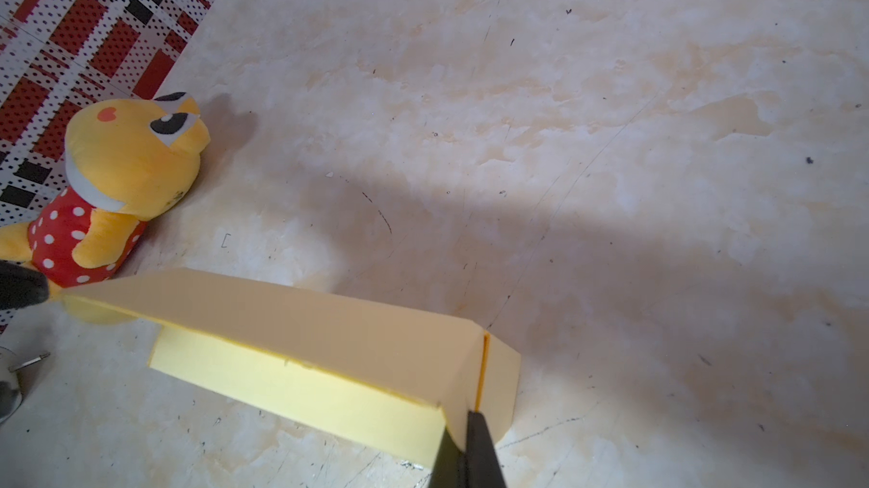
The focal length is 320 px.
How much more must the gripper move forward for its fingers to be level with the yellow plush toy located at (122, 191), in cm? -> 20.3 cm
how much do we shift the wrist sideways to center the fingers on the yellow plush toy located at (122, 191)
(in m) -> left 0.279 m
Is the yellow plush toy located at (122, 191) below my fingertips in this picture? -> no
